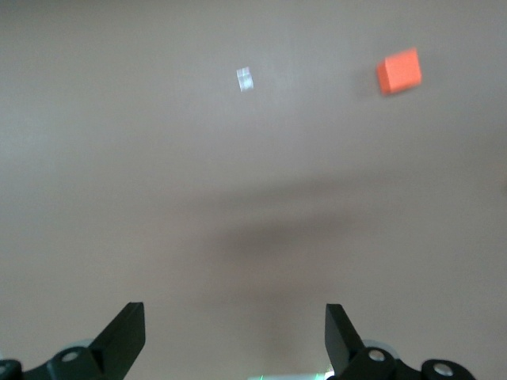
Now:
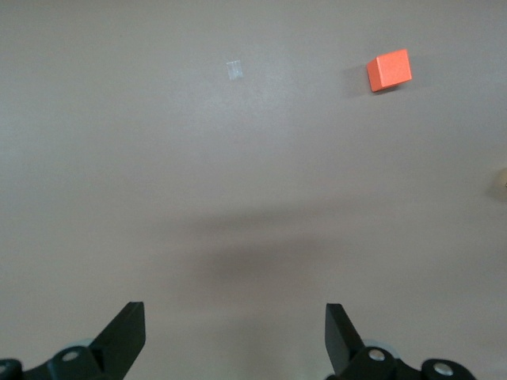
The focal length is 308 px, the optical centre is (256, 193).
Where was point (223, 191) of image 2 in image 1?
[238, 195]
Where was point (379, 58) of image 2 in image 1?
[387, 59]
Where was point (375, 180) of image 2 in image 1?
[385, 180]
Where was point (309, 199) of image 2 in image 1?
[320, 200]
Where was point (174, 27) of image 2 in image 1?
[185, 39]
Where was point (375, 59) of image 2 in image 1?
[383, 61]
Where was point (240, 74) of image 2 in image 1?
[250, 81]
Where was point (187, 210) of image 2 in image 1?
[204, 213]
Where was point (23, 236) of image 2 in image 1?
[57, 239]
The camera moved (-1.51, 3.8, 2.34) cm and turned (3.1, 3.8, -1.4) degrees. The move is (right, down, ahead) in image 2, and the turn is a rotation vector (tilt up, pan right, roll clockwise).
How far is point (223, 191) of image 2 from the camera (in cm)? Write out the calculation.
In image 1: (238, 195)
Lens distortion: small
Corrected for the turn = (238, 195) rotated by (-3.1, -3.8, 1.4) degrees = (217, 211)
Parallax in y = 211 - 191 = 20 px
Pixels from centre = 211 - 193 = 18 px
Depth = (focal length × move down - pixels from centre × move ahead) / parallax = (308 × 3.8 - 18 × 2.34) / 20 = (1170.4 - 42.12) / 20 = 1128.28 / 20 = 56.4 cm
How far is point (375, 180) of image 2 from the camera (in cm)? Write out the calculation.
In image 1: (385, 180)
Lens distortion: small
Corrected for the turn = (385, 180) rotated by (-3.1, -3.8, 1.4) degrees = (362, 200)
Parallax in y = 200 - 180 = 20 px
Pixels from centre = 200 - 193 = 7 px
Depth = (focal length × move down - pixels from centre × move ahead) / parallax = (308 × 3.8 - 7 × 2.34) / 20 = (1170.4 - 16.38) / 20 = 1154.02 / 20 = 57.7 cm
